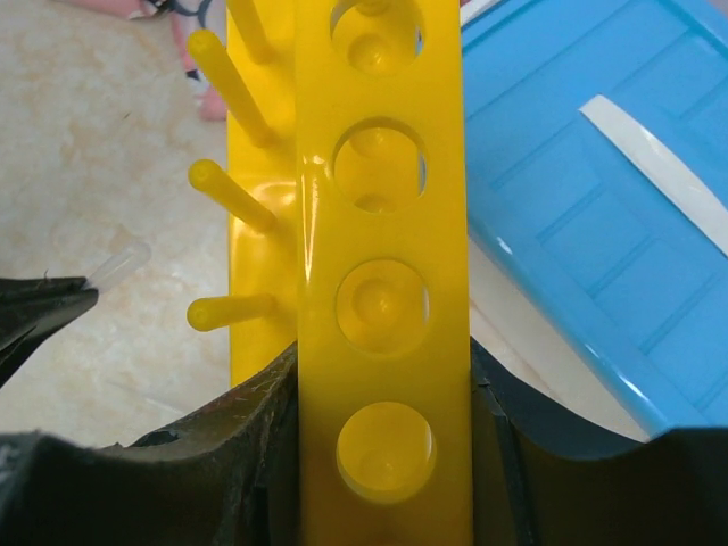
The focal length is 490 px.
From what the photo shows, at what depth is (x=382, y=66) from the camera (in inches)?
4.73

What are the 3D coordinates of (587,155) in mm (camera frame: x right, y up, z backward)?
(138, 73, -293)

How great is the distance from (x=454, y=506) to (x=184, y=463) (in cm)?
7.1

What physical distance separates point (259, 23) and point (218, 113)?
336 millimetres

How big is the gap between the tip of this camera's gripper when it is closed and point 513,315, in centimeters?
31.8

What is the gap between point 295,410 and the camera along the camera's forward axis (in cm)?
10.7

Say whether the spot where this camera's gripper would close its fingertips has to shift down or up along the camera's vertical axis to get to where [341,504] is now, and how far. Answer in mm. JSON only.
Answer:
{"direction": "down", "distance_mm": 29}

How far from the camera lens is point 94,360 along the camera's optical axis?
1.459 ft

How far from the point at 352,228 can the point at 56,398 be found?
0.432 meters

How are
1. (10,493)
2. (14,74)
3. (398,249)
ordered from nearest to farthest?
(10,493)
(398,249)
(14,74)

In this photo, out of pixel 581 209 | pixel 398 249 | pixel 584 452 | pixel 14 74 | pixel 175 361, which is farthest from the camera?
pixel 14 74

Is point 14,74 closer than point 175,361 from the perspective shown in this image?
No

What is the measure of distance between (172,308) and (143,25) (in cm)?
31.1

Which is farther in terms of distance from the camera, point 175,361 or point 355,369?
point 175,361

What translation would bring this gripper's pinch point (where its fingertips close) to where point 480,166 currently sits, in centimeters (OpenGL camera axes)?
(6.2, 8.5, -14.1)

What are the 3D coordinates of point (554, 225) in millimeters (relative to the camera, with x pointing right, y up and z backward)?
(111, 28, -279)

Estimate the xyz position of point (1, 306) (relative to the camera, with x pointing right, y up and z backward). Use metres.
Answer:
(-0.133, -0.012, -0.191)

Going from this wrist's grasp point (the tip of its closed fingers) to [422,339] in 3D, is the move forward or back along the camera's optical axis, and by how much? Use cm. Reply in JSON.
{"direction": "back", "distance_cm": 4.0}

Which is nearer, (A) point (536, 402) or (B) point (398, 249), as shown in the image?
(A) point (536, 402)

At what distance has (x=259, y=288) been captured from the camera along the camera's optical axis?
189 millimetres

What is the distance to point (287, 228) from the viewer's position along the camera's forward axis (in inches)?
7.34

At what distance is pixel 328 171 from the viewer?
0.367 feet

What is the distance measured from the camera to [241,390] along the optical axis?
101mm

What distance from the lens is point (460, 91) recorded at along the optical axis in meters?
0.111

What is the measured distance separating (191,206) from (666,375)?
16.42 inches

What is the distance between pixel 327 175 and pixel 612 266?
220 mm

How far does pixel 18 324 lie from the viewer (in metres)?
0.191
